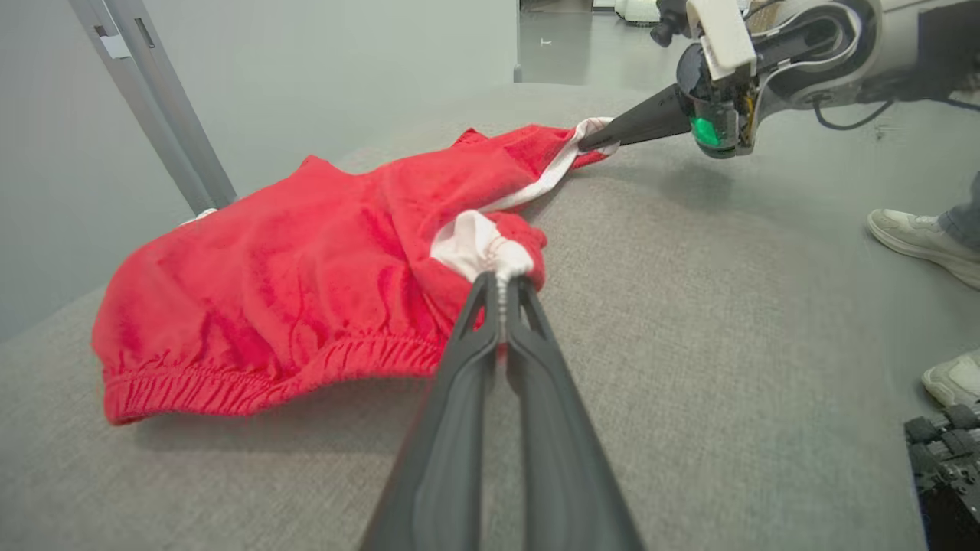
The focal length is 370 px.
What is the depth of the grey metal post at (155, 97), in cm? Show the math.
Actual size ≈ 6.9 cm
Edges: (132, 111), (181, 84)
Size in pixels = √((181 − 132)² + (111 − 84)²) = 56 px
Distance from the camera = focal length × actual size ÷ size in pixels = 370 × 6.9 ÷ 56 = 45.6 cm
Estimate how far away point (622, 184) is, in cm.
31.7
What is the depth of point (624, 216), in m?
0.28
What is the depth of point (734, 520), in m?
0.13
